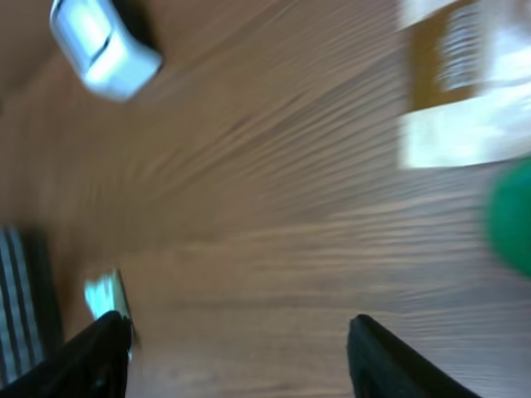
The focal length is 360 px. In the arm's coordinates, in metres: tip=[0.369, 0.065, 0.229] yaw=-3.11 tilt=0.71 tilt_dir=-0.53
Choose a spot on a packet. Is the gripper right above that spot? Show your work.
Packet: at (509, 55)
Going straight down, the gripper lands at: (425, 225)
Error right in the image ~ 0.049 m
Error up in the image ~ 0.114 m
Image right, in the arm's axes = (cos(yaw), sin(yaw)) = (cos(-3.11), sin(-3.11)) = (-1.000, -0.032)
Image up, in the arm's axes = (-sin(yaw), cos(yaw)) = (0.032, -1.000)
Move = error right * image right + error up * image up = 0.049 * (-1.000, -0.032) + 0.114 * (0.032, -1.000) = (-0.045, -0.116) m
Target = tip + move = (0.369, 0.065) + (-0.045, -0.116) = (0.324, -0.051) m
Length of the move = sqrt((-0.045)**2 + (-0.116)**2) = 0.124 m
Lined up (within 0.02 m)? 0.124 >= 0.02, so no
